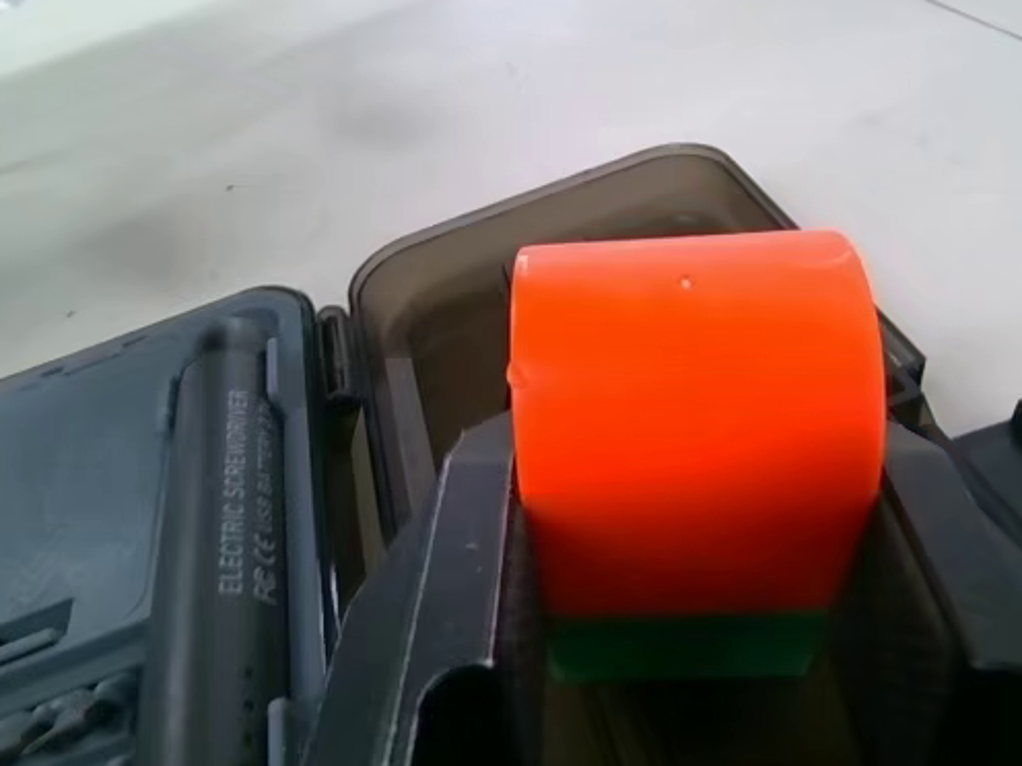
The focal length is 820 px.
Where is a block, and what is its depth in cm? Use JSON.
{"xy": [697, 421], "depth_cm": 6.7}
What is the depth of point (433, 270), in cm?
16.9
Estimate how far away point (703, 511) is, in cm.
6.9
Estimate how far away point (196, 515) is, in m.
0.116
